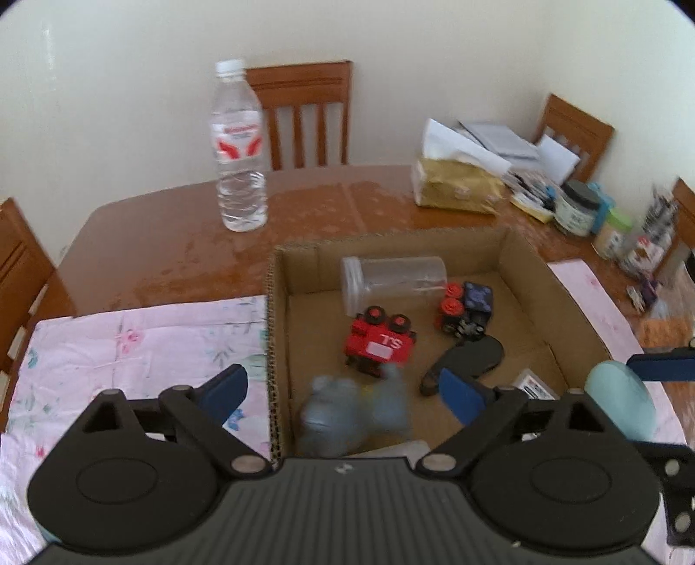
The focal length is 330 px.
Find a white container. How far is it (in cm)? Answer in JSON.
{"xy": [370, 281], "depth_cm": 27.2}
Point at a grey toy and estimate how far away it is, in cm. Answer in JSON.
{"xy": [341, 413], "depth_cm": 18.6}
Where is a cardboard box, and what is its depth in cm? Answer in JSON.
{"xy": [544, 332], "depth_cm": 27.3}
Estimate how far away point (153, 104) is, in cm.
84.4
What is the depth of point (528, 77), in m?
1.01
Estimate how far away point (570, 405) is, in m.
0.07
